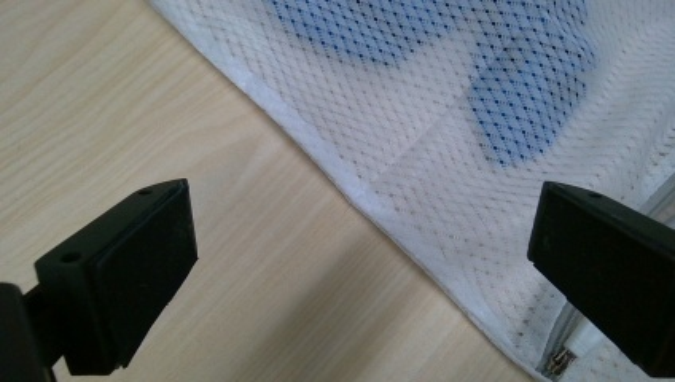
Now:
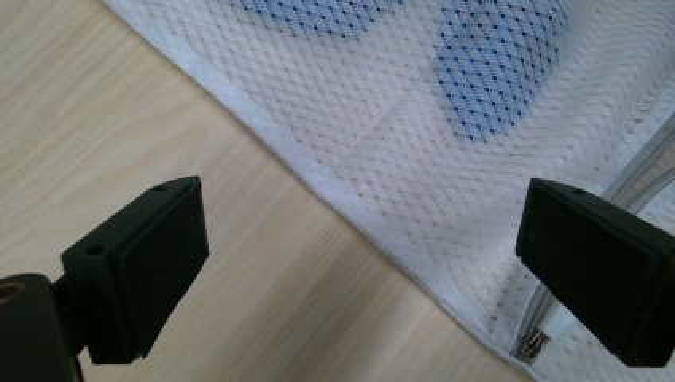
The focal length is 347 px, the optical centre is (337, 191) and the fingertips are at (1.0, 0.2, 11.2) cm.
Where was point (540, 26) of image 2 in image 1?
[569, 62]
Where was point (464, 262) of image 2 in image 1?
[493, 279]
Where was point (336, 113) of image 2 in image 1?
[376, 133]
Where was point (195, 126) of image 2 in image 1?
[246, 138]
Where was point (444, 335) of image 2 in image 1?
[472, 347]
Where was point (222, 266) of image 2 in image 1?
[265, 268]
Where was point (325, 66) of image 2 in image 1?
[367, 90]
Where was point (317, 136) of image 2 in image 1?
[358, 153]
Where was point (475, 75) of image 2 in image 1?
[507, 105]
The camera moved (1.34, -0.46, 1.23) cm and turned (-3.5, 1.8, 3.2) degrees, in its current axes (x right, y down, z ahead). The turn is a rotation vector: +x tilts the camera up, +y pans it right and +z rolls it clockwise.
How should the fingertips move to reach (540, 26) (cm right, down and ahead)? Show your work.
Same point in image 1: (569, 62)
Lens distortion: small, but there's too little parallax to triangulate reliably
Depth: about 16.9 cm
Right of the camera = (x - centre x) * depth / focal length = (540 - 337) * 16.9 / 347 = 9.9 cm
Down from the camera = (y - centre y) * depth / focal length = (26 - 191) * 16.9 / 347 = -8.0 cm
From the fingertips = (right, down, depth) - fingertips = (9.9, -8.0, 16.9) - (1.0, 0.2, 11.2) = (8.9, -8.2, 5.7) cm
Would the fingertips close on that exact spot? no
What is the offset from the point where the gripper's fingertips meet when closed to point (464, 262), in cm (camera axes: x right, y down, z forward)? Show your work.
Same point in image 1: (493, 279)
Lens distortion: small
Without the rotation = (493, 279) rotated by (3.5, -1.8, -3.2) degrees = (482, 247)
Shift in x = 482 - 464 = 18 px
Pixels from centre = 482 - 337 = 145 px
Depth = (focal length * move right - pixels from centre * move ahead) / shift = (347 * 1.34 - 145 * 1.23) / 18 = (464.98 - 178.35) / 18 = 286.63 / 18 = 15.9 cm
Right of the camera = (x - centre x) * depth / focal length = (464 - 337) * 15.9 / 347 = 5.8 cm
Down from the camera = (y - centre y) * depth / focal length = (262 - 191) * 15.9 / 347 = 3.3 cm
From the fingertips = (right, down, depth) - fingertips = (5.8, 3.3, 15.9) - (1.0, 0.2, 11.2) = (4.8, 3.1, 4.7) cm
Would the fingertips close on that exact spot? no
